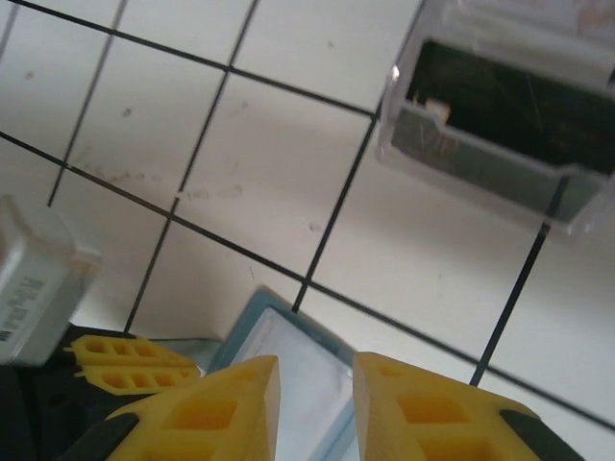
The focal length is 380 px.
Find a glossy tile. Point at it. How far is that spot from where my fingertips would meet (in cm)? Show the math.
Where the fingertips would meet: at (315, 374), depth ≈ 9.3 cm
Glossy tile: at (276, 156), depth ≈ 22.5 cm
Ahead = object depth − fingertip depth = 22.5 − 9.3 = 13.2 cm
Right of the fingertips ≈ -2.0 cm
Down from the fingertips ≈ -8.1 cm
Distance = √(ahead² + right² + down²) = √(13.2² + (-2.0)² + (-8.1)²) = 15.6 cm
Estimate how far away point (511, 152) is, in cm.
16.0
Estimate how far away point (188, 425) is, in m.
0.069
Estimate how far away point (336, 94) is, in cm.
21.6
